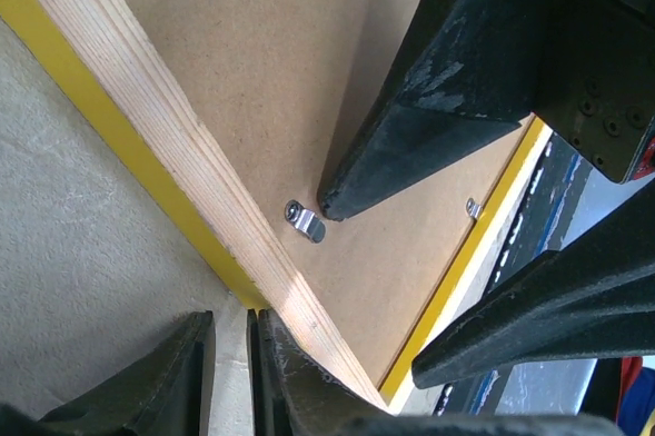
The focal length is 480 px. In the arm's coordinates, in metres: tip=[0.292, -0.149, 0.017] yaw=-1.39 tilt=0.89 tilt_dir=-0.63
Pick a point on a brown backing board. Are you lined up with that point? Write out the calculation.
Brown backing board: at (276, 40)
Going straight down, the gripper lands at: (215, 312)
Error right in the picture ≈ 0.015 m
Error up in the picture ≈ 0.083 m
Picture right, in the arm's axes = (cos(yaw), sin(yaw)) = (cos(-1.39), sin(-1.39)) = (0.180, -0.984)
Picture up, in the arm's axes = (-sin(yaw), cos(yaw)) = (0.984, 0.180)
Move = error right × picture right + error up × picture up = 0.015 × (0.180, -0.984) + 0.083 × (0.984, 0.180) = (0.084, 0.000) m
Target = tip + move = (0.292, -0.149) + (0.084, 0.000) = (0.376, -0.149) m
Distance to move = √(0.084² + 0.000²) = 0.084 m
Lined up (within 0.02 m)? 0.084 ≥ 0.02, so no
